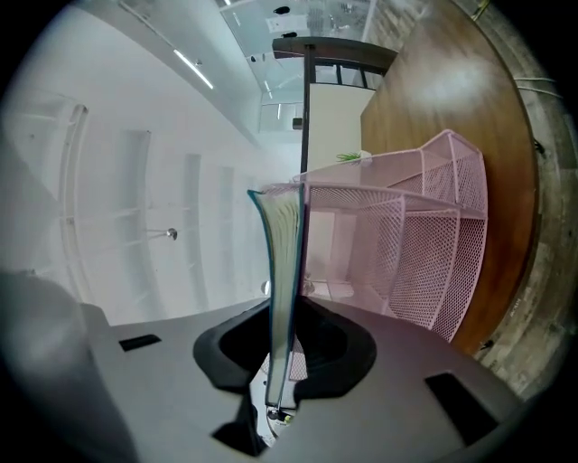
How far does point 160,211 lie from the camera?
210.4 cm

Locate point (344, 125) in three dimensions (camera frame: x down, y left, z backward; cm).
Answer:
(-51.3, -28.2, -54.8)

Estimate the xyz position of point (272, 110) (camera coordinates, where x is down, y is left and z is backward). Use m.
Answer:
(-3.274, 0.414, -3.063)

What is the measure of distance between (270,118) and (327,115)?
3597mm

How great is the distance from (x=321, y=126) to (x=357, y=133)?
7.25 inches

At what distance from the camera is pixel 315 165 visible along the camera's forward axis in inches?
24.99

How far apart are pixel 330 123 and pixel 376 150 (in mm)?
313

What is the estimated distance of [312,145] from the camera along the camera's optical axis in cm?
62.1

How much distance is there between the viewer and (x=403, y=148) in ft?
0.844

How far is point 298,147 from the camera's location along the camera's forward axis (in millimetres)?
3238

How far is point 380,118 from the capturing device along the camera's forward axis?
1.089ft

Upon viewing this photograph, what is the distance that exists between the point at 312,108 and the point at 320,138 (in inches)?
7.59

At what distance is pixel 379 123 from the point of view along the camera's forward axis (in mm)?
346

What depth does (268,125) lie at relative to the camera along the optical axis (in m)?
3.175
